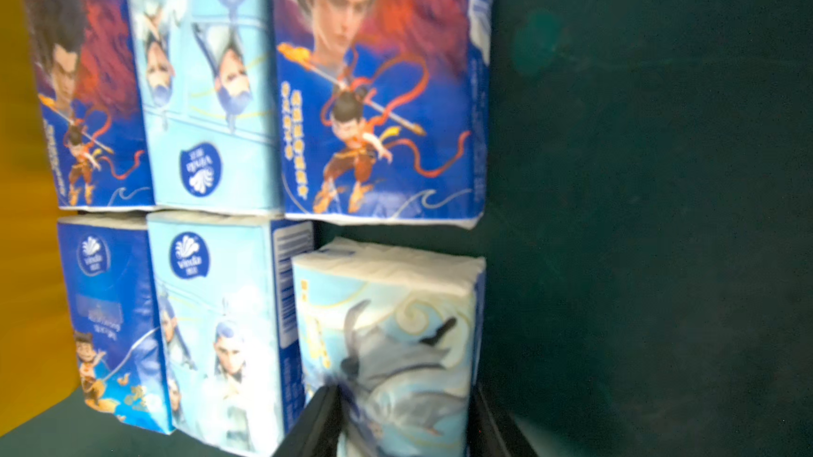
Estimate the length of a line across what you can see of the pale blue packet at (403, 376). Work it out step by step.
Real span ≈ 4.8 cm
Edge pixels: (305, 376), (475, 376)
Span in the image = 475 - 305 = 170 px
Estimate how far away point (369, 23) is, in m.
0.069
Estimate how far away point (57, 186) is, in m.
0.121
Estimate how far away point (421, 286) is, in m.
0.077
